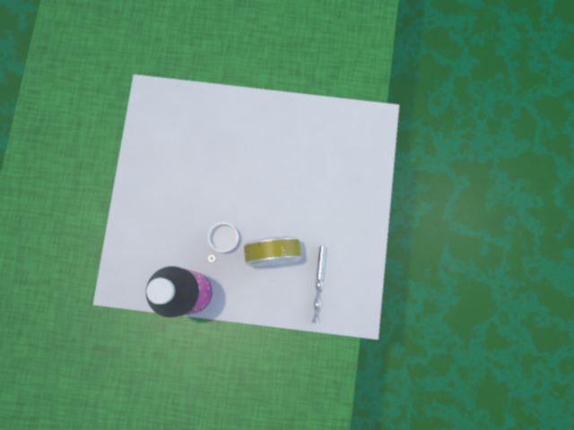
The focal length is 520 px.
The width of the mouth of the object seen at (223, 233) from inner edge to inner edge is 1.7 inches.
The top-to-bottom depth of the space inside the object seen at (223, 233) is 0.8 inches.
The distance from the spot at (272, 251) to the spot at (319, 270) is 4.2 inches.
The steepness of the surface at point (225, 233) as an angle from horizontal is 0 deg.
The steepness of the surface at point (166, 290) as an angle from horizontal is 2 deg.
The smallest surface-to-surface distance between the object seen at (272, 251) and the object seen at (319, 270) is 1.4 inches.
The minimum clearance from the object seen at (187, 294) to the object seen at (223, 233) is 1.7 inches.
